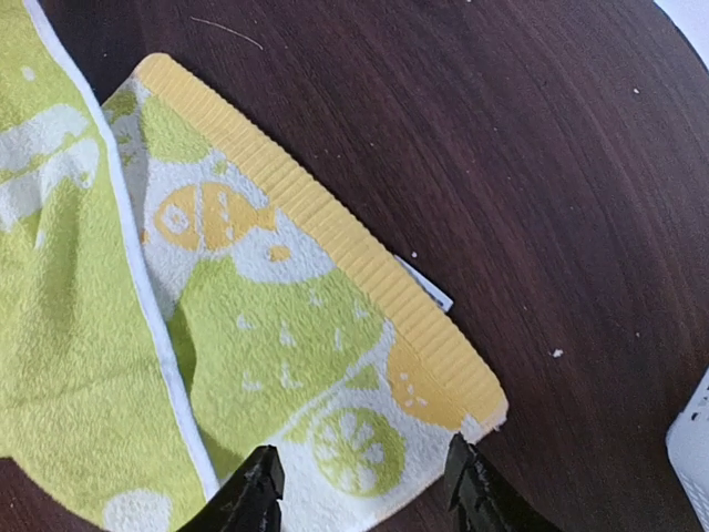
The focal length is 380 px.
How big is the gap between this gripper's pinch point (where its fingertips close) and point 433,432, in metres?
0.054

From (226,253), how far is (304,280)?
0.110ft

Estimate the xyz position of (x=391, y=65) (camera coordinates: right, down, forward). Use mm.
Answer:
(16, -97, 167)

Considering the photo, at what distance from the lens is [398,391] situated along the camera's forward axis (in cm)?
13.9

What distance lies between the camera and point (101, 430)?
0.393 feet

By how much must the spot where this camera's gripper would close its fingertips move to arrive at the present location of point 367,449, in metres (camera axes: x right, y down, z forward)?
(0.001, 0.017, 0.041)

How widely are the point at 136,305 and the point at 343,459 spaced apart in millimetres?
102

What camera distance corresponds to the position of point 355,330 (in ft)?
0.465

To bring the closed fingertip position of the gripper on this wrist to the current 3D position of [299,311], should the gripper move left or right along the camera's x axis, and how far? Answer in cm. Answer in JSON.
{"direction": "left", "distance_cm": 2.5}

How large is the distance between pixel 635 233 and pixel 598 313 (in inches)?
2.05

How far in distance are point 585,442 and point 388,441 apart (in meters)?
0.099

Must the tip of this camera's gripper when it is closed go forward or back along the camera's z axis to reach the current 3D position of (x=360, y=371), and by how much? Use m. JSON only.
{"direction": "forward", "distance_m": 0.047}

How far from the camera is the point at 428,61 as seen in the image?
169 millimetres

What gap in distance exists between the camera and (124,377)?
0.126m

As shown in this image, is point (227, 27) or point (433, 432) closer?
point (433, 432)

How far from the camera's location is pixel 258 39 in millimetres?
165

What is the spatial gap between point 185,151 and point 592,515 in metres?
0.267

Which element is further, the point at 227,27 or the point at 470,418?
the point at 227,27

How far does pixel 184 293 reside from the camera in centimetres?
13.9

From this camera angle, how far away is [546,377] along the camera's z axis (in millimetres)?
147

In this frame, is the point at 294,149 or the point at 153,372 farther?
the point at 294,149

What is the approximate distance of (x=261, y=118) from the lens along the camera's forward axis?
0.516 ft

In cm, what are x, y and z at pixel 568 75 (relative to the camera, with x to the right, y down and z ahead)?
(12.1, -10.9, 17.6)

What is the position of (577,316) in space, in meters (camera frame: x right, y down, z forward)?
(0.101, 0.024, 0.153)

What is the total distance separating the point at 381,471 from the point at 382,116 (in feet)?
0.494
